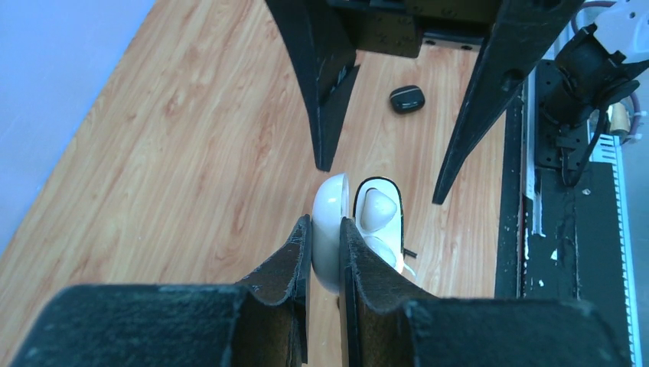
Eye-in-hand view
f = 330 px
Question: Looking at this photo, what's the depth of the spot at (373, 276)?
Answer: about 3.3 inches

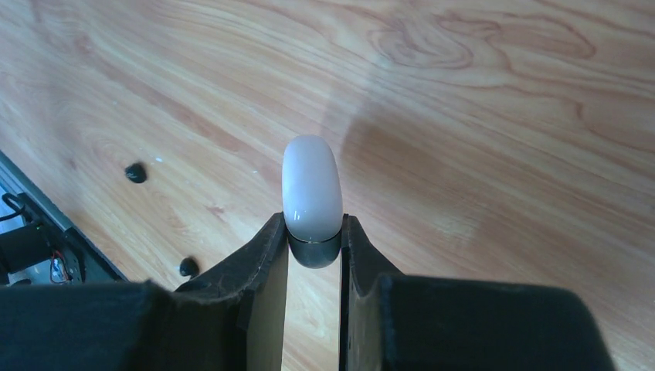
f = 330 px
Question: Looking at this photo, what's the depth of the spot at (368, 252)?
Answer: about 3.8 inches

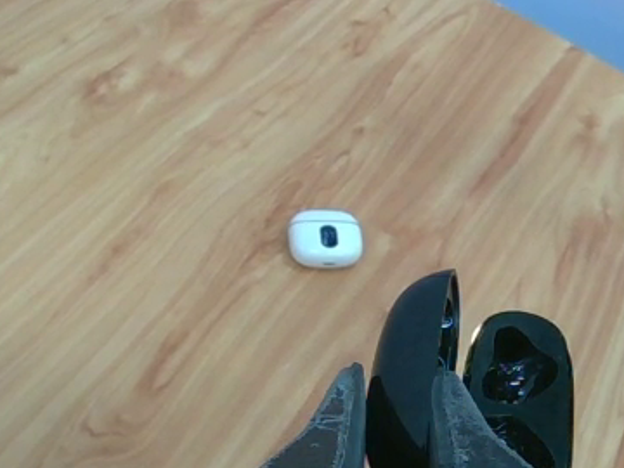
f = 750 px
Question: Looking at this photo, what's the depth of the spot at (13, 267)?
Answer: about 20.6 inches

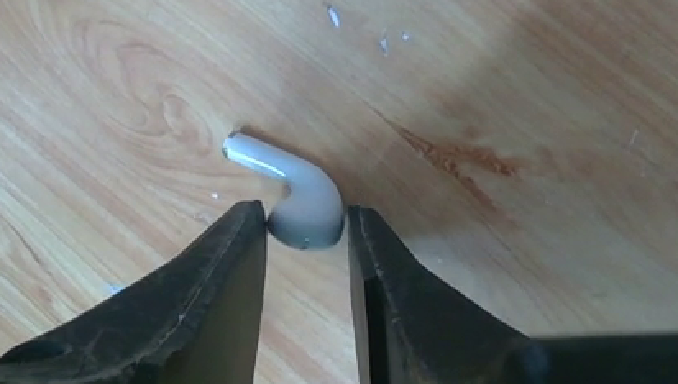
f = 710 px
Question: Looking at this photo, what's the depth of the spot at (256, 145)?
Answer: about 6.0 inches

